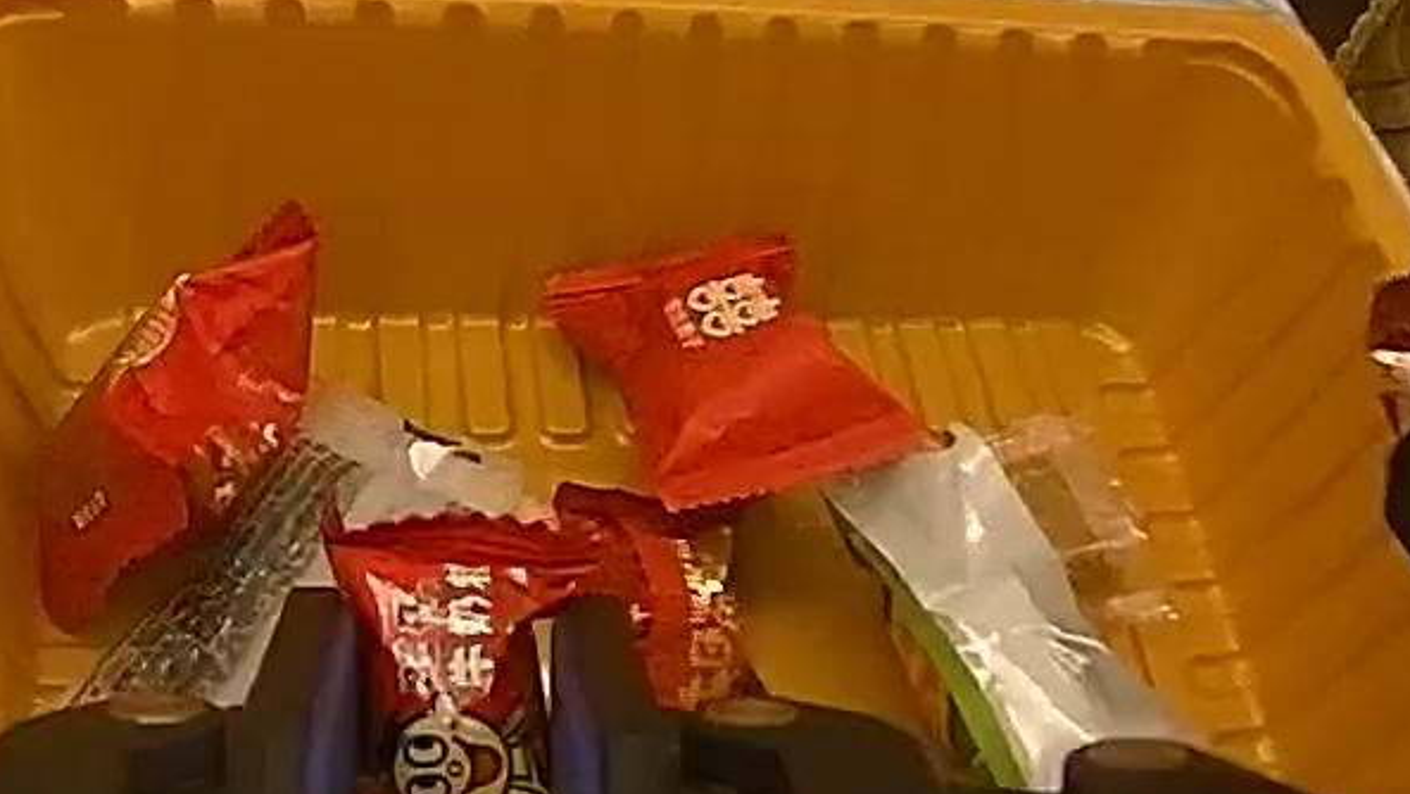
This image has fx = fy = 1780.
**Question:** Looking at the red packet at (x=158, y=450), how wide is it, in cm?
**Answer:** Looks like 2.9 centimeters.

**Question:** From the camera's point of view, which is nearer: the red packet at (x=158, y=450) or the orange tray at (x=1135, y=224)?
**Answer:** The red packet is closer to the camera.

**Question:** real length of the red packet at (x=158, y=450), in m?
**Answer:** About 0.074 meters, I think.

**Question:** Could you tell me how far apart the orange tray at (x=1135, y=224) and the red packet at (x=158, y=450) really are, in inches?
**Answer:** Roughly 7.9 inches.

